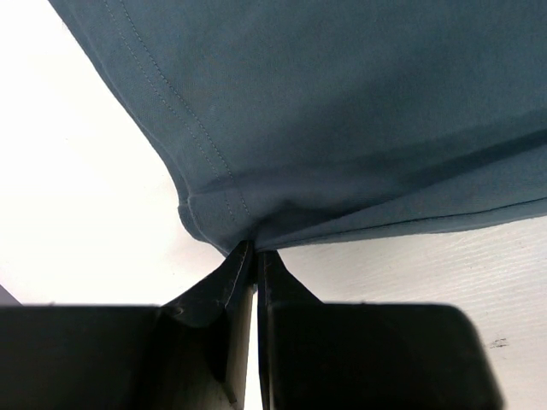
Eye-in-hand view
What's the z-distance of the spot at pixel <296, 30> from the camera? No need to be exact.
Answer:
5 inches
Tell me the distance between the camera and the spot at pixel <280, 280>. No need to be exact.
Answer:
4 inches
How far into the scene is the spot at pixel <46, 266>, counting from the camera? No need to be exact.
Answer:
9 inches
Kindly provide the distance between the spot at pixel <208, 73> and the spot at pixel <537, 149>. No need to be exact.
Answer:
5 inches
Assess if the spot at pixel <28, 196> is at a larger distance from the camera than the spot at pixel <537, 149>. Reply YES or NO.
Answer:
YES
